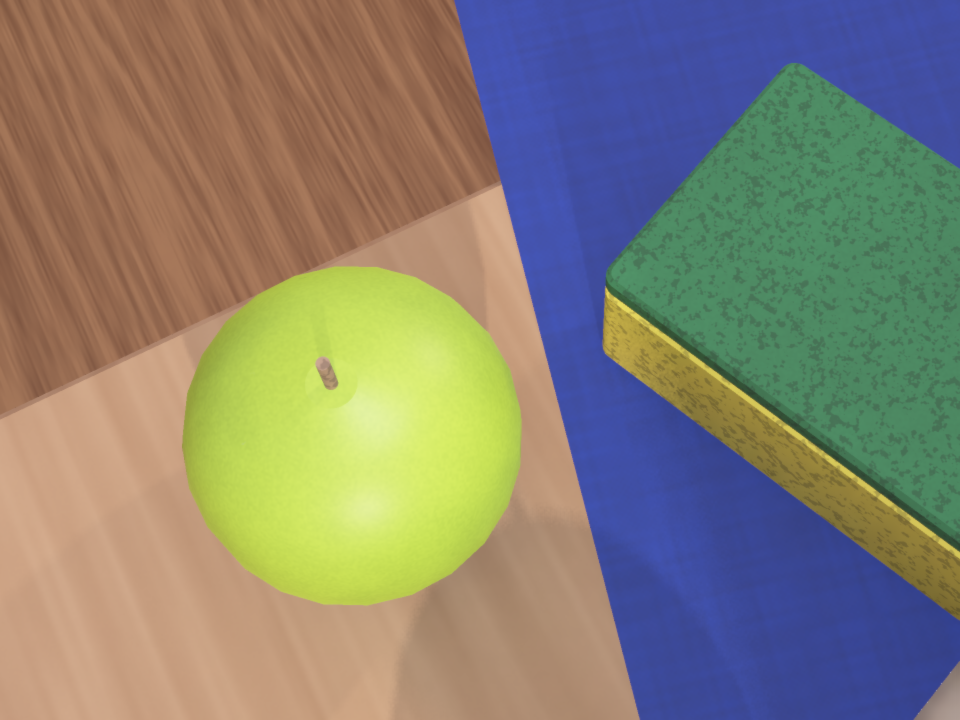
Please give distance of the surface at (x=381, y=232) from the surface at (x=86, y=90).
About 29 centimetres
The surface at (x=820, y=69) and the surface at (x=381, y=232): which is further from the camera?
The surface at (x=381, y=232)
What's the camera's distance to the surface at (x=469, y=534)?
About 29 centimetres
